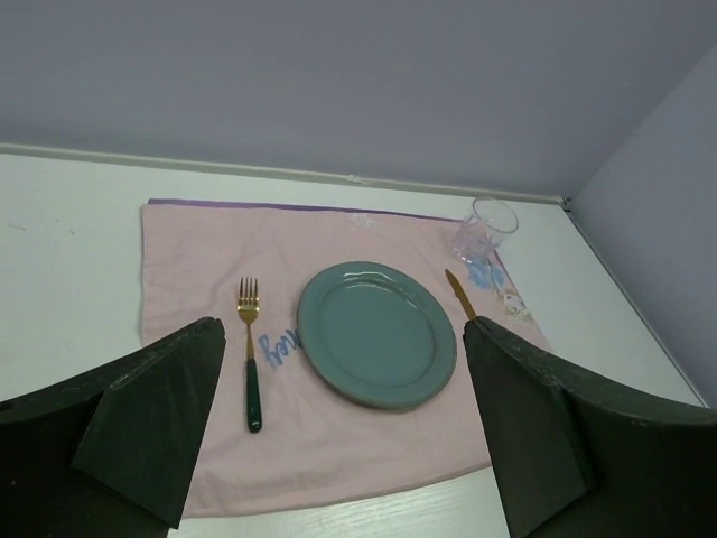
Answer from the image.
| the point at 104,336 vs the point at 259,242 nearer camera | The point at 104,336 |
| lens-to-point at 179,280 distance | 53.5 centimetres |
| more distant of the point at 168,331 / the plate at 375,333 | The plate at 375,333 |
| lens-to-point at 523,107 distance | 76.7 centimetres |
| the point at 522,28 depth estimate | 64.5 centimetres |
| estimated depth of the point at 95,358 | 45.0 centimetres |
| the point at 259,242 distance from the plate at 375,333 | 20.7 centimetres |
